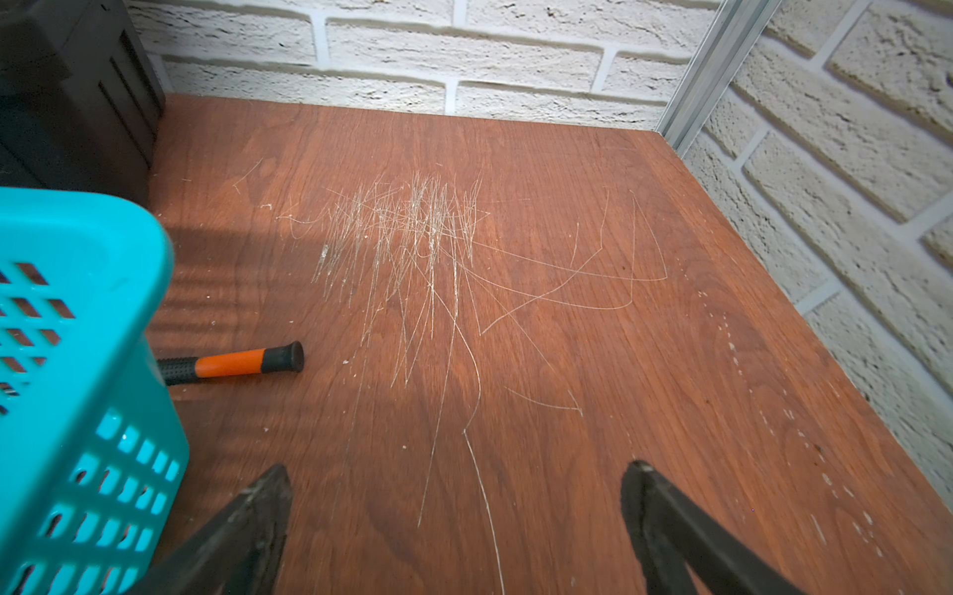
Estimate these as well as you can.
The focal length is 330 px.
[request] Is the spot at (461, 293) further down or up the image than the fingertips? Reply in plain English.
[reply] The spot at (461, 293) is further up in the image.
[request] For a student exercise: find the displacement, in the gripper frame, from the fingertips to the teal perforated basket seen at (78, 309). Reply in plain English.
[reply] 4.3 inches left, 1.7 inches up and 0.7 inches forward.
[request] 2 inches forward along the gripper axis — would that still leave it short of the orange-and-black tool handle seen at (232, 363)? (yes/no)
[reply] yes
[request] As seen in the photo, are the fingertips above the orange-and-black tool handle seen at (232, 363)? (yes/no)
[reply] No.
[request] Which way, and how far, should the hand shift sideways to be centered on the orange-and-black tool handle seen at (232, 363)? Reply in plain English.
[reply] Looks like 4.6 inches left.
